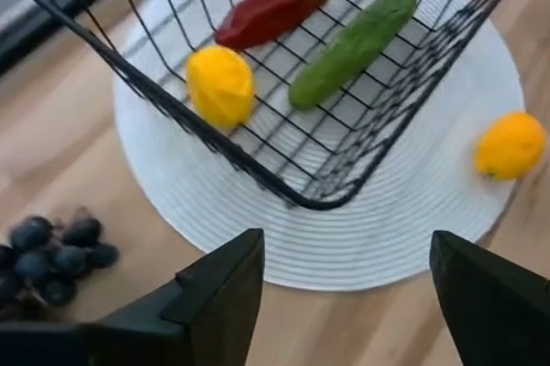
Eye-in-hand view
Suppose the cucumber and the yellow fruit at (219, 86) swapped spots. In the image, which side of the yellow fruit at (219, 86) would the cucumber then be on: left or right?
left
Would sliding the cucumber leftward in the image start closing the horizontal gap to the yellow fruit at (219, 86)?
yes
